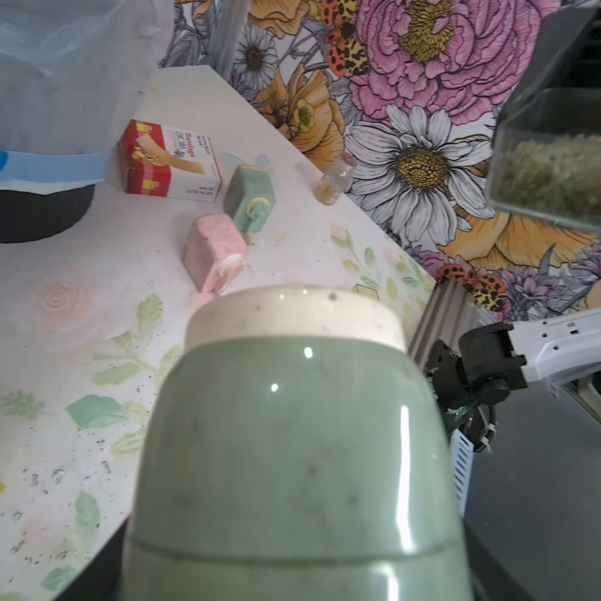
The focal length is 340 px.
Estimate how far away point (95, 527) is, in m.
0.288
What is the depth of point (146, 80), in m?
0.388
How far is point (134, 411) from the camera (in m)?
0.348
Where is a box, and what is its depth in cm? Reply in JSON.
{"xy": [169, 166], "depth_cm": 49.6}
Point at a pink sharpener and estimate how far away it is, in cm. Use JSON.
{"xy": [215, 255], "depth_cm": 40.4}
